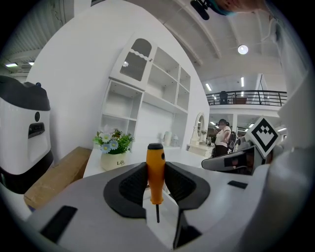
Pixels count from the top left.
lens-to-pixel (149, 118) distance - 92.0 centimetres
lens-to-screwdriver near (155, 169) distance - 9.7 centimetres
lens-to-pixel (189, 121) distance - 148.1 centimetres
lens-to-pixel (152, 194) distance - 10.1 centimetres
lens-to-pixel (143, 87) distance - 56.3 centimetres
lens-to-pixel (105, 120) distance - 62.1 centimetres
estimated 3D distance, the screwdriver near (155, 169) to pixel (189, 121) - 155.3 centimetres
